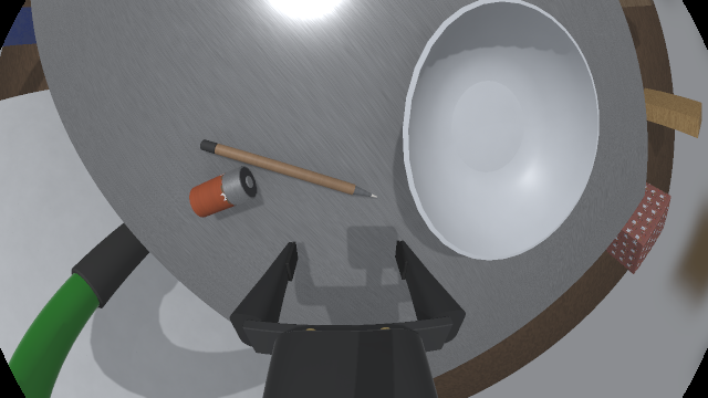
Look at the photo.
(1) I'd like the distance from the camera to the battery located at <224, 191>. (in centimetres) Leave out the unit.
Solution: 15.0
(2) If I'm looking through this camera, how far away is the spot at pixel <304, 189> in centimetres? Leave out the unit.
Solution: 18.2
(3) Distance of the bowl located at <499, 128> from the lens in centimetres? Leave out the unit.
Solution: 16.7
(4) Is it the case that the spot at pixel <435, 374> lies farther from the camera than the spot at pixel <559, 82>? Yes or no?
Solution: yes
(5) which of the spot at pixel <388, 190> and the spot at pixel <149, 271> does the camera see from farther away
Solution: spot at pixel <149, 271>
(6) Find the depth of the pen located at <283, 168>. (in centimetres) Leave out the unit.
Solution: 16.5
(7) How far back from the lens is the spot at pixel <430, 136> in centimetres? Leave out the unit.
Solution: 15.8
